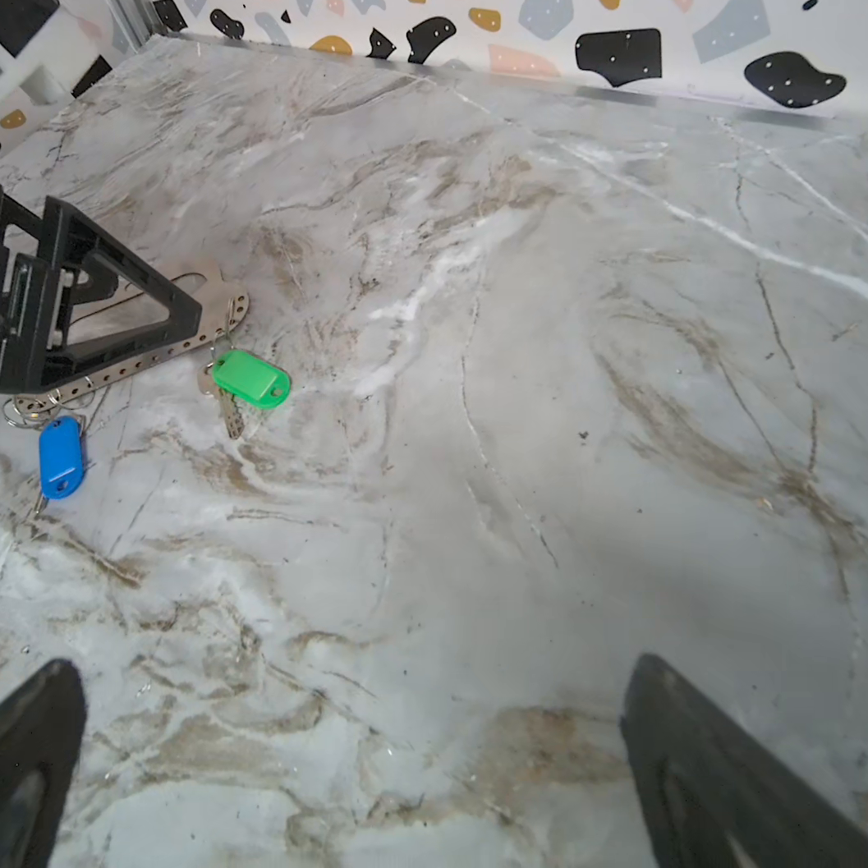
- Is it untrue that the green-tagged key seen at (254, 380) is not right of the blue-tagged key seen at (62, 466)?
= yes
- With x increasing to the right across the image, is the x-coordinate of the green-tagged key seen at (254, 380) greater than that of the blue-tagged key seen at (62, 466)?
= yes
